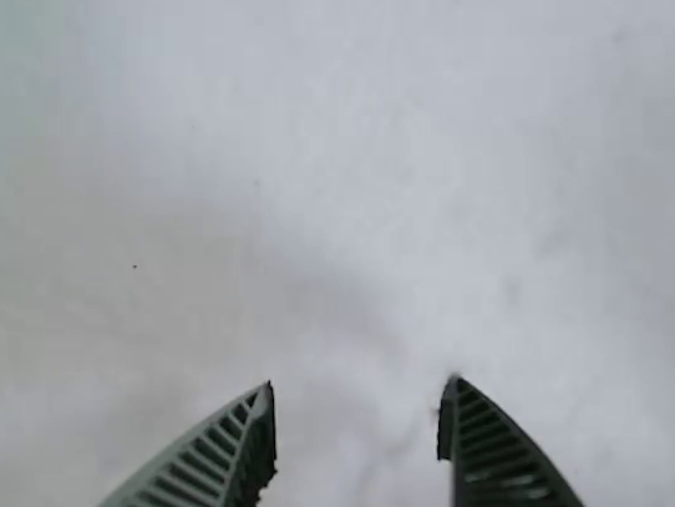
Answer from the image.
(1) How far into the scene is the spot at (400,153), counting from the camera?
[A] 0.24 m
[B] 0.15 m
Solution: B
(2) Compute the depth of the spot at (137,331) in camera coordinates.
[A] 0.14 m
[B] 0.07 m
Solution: A
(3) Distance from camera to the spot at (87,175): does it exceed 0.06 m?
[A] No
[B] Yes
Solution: B
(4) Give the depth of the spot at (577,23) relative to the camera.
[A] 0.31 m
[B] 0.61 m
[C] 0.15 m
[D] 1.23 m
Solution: C
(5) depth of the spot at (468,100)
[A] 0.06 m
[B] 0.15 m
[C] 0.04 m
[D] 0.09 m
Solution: B
